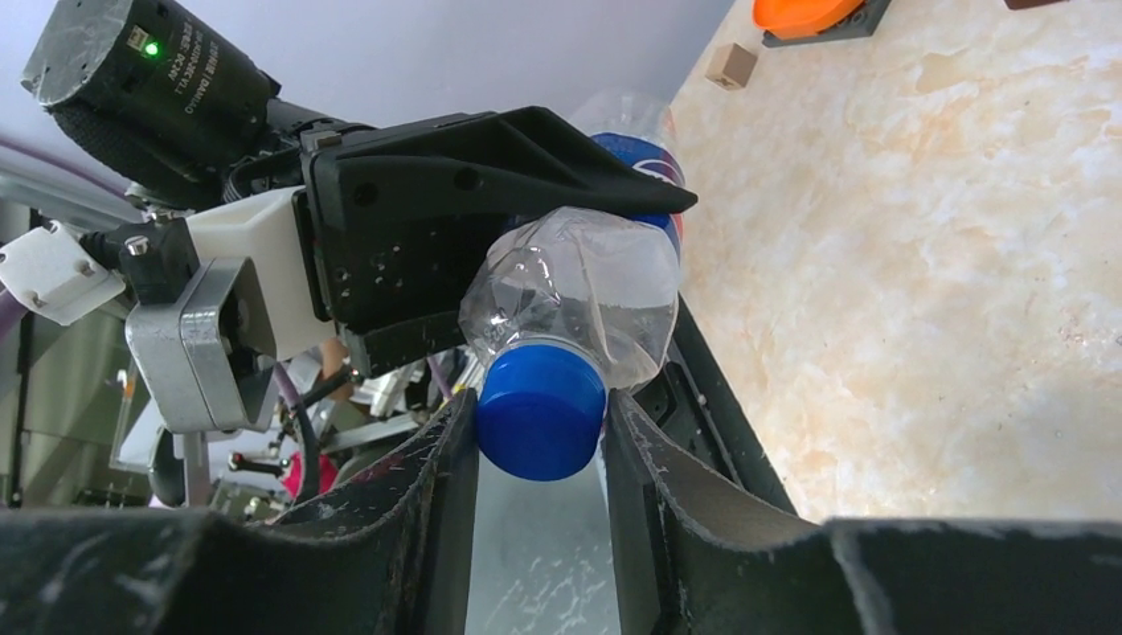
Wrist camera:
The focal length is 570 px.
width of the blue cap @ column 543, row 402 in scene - 1.1 in
